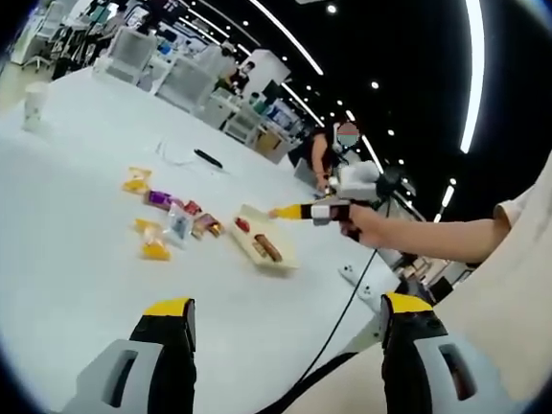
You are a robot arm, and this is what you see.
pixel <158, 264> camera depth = 262mm
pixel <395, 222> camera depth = 318mm
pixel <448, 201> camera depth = 3502mm
